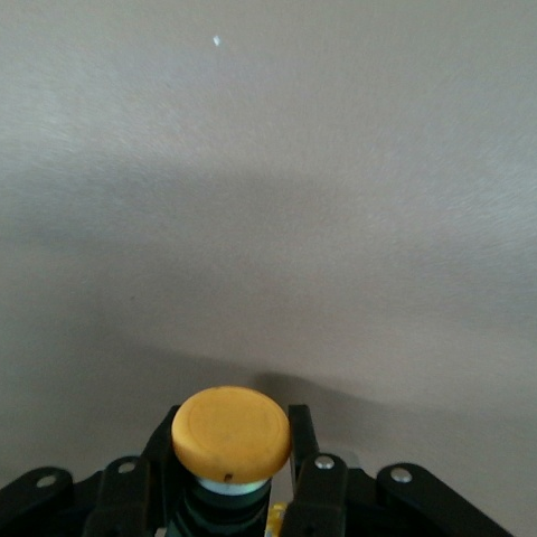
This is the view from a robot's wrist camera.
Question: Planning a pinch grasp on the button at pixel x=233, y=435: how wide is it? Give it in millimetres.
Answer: 36 millimetres

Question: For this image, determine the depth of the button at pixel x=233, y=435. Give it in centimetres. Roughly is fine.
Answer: 13 centimetres

